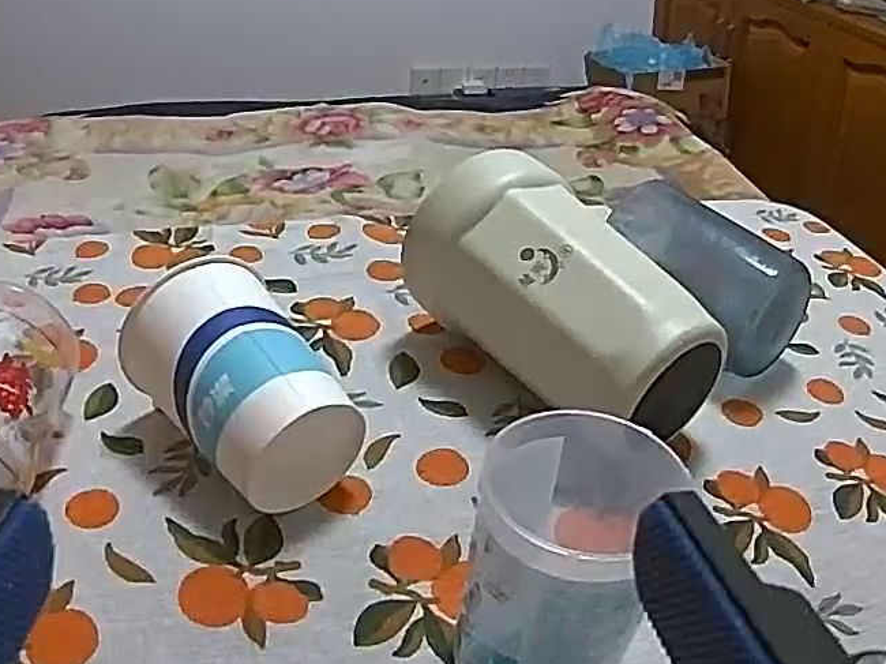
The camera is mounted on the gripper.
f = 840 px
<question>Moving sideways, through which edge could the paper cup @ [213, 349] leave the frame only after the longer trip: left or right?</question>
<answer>right</answer>
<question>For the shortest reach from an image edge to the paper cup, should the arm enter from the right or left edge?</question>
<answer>left</answer>
